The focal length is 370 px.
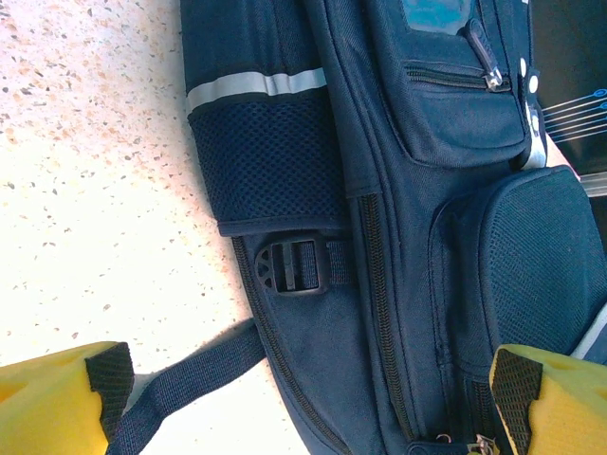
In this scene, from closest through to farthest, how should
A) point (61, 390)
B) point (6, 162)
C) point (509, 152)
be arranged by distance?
point (61, 390), point (6, 162), point (509, 152)

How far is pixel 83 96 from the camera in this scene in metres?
0.192

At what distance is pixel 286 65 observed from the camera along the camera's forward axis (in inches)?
7.47

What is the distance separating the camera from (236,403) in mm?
235

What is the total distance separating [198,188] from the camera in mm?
230

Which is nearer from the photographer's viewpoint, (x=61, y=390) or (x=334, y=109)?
(x=61, y=390)

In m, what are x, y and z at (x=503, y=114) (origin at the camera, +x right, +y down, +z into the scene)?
(0.123, -0.069, 0.225)

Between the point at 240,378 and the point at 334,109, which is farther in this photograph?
the point at 240,378

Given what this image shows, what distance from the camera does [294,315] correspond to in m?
0.211

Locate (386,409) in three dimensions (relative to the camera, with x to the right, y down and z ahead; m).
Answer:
(0.044, 0.097, 0.194)

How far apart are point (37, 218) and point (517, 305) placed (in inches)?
9.54

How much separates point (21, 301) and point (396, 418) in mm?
194

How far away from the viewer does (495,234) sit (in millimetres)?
182

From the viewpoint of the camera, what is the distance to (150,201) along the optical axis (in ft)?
0.690

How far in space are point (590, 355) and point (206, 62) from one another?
11.07 inches

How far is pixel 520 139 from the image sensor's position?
0.777 ft

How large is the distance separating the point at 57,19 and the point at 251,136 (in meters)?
0.116

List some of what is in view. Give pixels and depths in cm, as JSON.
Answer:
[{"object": "backpack", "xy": [398, 284], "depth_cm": 17.6}, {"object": "strap buckle", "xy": [293, 265], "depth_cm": 20.3}]
